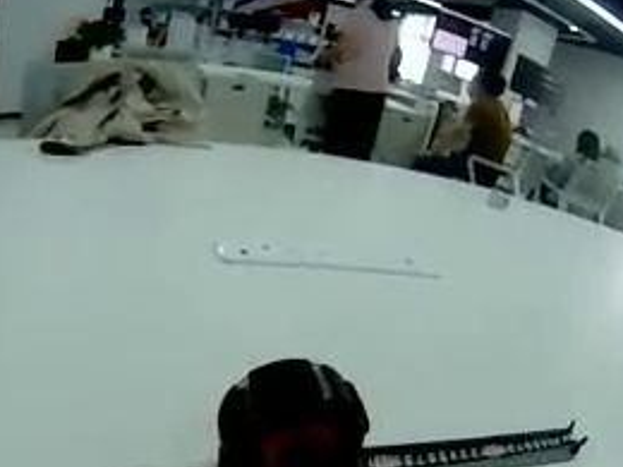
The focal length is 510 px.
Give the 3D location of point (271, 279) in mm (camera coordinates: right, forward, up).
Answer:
(-43, 556, -50)

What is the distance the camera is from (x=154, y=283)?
1.626 ft

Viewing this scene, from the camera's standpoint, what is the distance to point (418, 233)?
0.83 metres

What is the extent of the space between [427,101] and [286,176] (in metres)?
2.96

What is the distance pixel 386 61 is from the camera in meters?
2.97

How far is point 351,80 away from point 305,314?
2696 millimetres

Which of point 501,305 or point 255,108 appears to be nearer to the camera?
point 501,305

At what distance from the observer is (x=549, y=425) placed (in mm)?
418

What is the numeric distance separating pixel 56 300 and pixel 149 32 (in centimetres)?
552.3

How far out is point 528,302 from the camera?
0.68 metres

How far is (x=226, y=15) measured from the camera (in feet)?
19.37

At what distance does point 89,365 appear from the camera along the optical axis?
36.2 cm

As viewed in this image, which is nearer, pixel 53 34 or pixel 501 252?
pixel 501 252

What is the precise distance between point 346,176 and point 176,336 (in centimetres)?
70.5

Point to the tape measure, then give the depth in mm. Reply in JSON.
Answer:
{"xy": [293, 429], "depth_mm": 255}

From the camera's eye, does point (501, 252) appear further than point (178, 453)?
Yes

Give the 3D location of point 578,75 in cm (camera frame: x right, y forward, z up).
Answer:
(355.2, 612.1, 242.3)

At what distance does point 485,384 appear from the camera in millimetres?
458
